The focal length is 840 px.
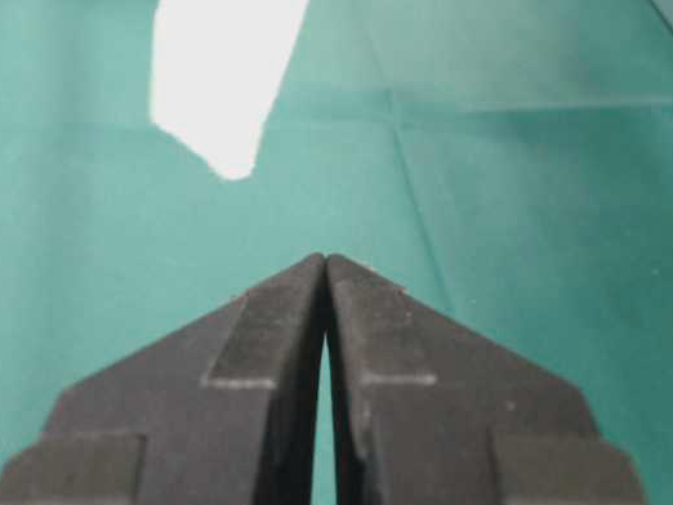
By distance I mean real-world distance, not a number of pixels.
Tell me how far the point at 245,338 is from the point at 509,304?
298 mm

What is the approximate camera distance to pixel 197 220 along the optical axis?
0.403 m

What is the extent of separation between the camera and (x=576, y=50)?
0.542m

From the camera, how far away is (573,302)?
385mm

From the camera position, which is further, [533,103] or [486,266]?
[533,103]

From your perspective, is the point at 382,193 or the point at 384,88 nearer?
the point at 382,193

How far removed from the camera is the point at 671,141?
18.91 inches

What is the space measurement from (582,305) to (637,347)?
0.030 m

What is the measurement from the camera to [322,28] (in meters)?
0.535

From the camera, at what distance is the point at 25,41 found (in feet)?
1.624

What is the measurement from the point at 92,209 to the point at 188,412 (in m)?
0.343

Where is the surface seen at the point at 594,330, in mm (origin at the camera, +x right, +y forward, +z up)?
(115, 374, -35)

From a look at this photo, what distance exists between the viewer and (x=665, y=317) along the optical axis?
38.4 centimetres

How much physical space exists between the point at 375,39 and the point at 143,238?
8.72 inches

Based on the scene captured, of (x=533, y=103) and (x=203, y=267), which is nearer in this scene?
(x=203, y=267)

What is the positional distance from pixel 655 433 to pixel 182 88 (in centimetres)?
30.5

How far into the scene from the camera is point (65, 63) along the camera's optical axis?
1.584 feet

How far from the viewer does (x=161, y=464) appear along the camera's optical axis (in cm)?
7.0

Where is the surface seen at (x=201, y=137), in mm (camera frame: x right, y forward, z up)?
(-72, 446, 61)

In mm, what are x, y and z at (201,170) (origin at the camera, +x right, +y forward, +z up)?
(-69, 428, 42)

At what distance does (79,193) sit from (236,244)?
0.275 feet
